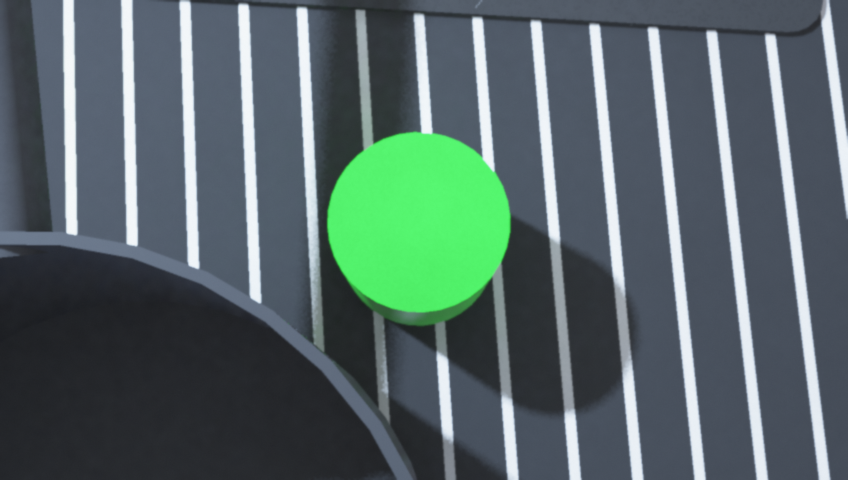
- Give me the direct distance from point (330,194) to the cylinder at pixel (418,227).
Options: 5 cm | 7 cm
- 7 cm
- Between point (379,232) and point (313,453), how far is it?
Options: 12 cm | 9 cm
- 9 cm
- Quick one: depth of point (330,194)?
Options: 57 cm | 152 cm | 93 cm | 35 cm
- 35 cm
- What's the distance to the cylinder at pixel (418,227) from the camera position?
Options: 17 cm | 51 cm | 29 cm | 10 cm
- 29 cm
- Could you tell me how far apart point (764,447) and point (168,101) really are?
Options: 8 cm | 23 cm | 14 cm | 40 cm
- 23 cm
